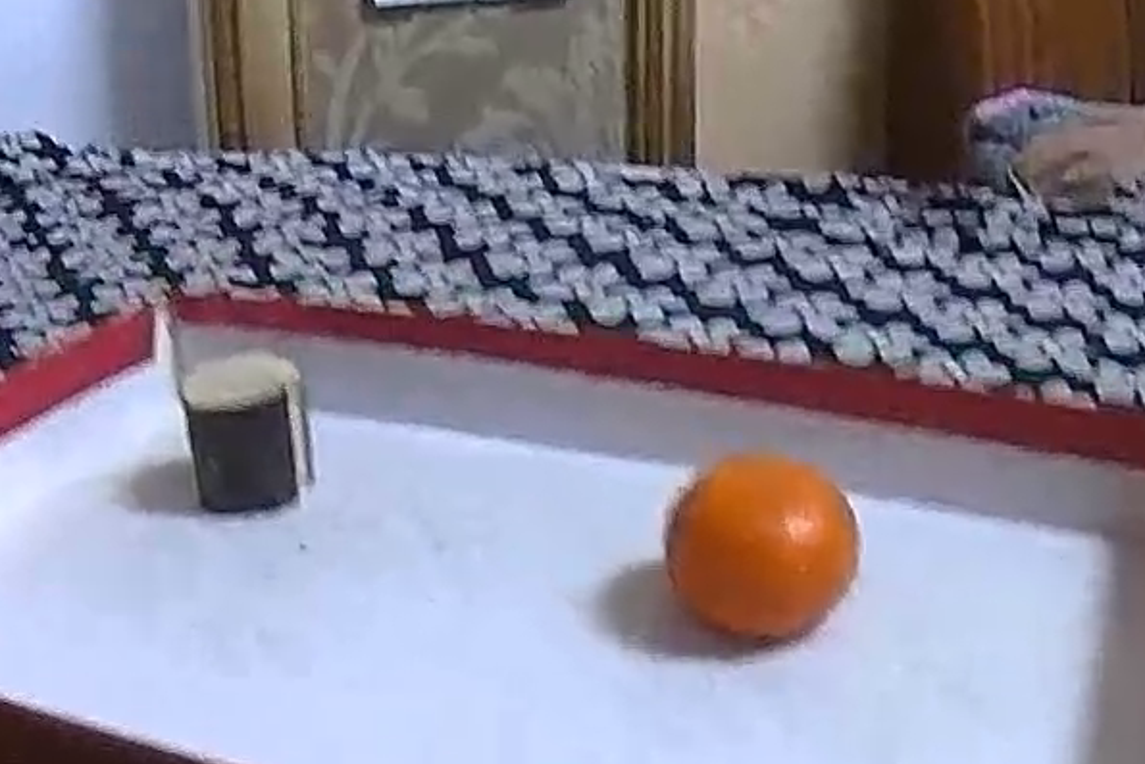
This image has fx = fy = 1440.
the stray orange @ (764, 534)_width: 4.1 centimetres
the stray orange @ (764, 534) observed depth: 30.5 centimetres
